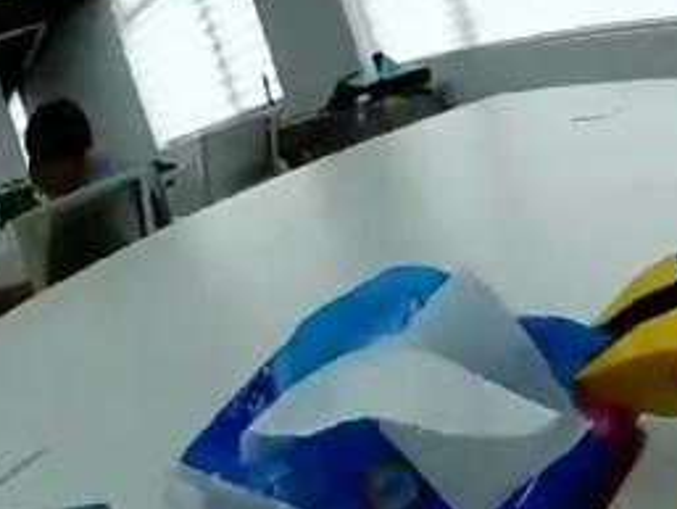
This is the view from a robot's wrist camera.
The camera is separated from the surface at (472, 320) by 5.7 in.
The image puts the surface at (293, 212) at a depth of 29.7 in.
The range from the camera to the surface at (338, 283) is 16.6 in.
Looking through the camera, the surface at (277, 483) is about 4.9 in away.
A string stretched from the surface at (88, 1) to the surface at (338, 283) would measure 205.7 in.
The image puts the surface at (88, 1) at a depth of 174.0 in.
From the lens, the surface at (88, 349) is about 18.4 in away.
